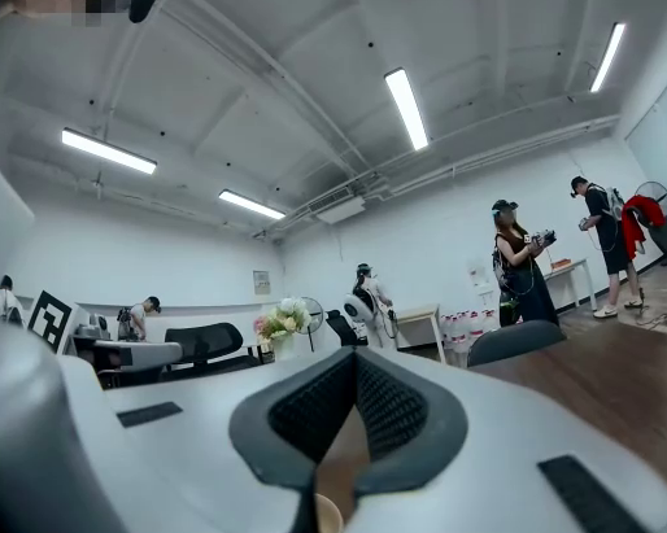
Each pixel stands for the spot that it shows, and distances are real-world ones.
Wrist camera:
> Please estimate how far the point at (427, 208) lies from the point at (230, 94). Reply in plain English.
Going straight from the point at (427, 208) to the point at (230, 94) covers 333 cm.
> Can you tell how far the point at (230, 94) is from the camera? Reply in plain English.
The distance between the lens and the point at (230, 94) is 167 cm.
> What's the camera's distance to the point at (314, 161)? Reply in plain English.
The camera's distance to the point at (314, 161) comes out to 298 cm.
